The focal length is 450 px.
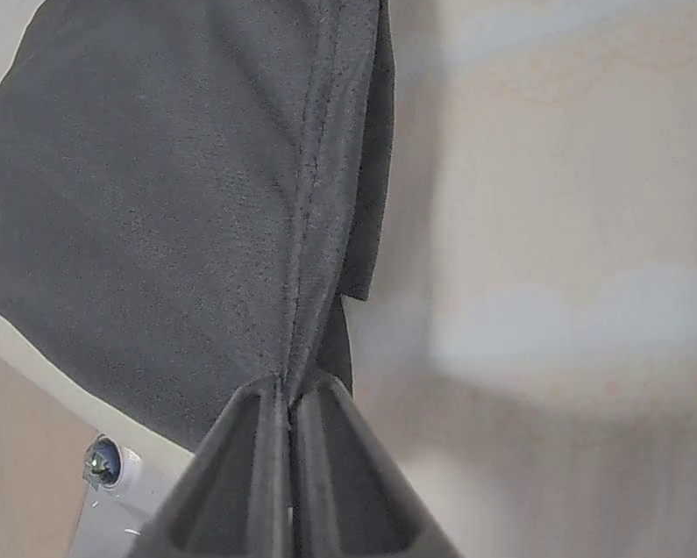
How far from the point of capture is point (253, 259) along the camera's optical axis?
0.115 meters

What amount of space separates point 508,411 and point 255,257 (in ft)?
0.226

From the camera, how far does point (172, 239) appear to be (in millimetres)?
128

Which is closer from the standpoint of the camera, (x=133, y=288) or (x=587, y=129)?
(x=587, y=129)

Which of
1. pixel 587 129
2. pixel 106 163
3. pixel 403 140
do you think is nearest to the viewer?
pixel 587 129

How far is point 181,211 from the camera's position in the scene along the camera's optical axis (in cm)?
12.7

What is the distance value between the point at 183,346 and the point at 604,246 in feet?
0.355

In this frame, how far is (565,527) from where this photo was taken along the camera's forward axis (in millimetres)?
92

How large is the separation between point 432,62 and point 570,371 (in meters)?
0.085

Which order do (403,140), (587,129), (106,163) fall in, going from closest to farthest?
(587,129) < (403,140) < (106,163)

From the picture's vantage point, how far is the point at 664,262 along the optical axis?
87mm

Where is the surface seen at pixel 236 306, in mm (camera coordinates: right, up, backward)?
(-29, -8, -117)

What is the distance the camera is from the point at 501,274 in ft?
0.340

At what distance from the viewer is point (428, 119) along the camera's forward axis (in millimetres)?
116

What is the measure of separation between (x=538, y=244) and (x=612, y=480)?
2.04 inches

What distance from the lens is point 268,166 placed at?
115mm

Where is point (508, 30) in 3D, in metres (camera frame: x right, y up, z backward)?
(0.045, 0.063, -0.107)

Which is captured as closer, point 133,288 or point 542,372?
point 542,372

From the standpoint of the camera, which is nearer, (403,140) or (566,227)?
(566,227)

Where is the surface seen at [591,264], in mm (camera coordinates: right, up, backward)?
(52, 1, -94)

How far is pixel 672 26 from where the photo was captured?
0.283ft

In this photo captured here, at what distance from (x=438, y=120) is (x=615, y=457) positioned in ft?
0.288

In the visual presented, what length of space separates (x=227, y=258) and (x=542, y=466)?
0.089 metres
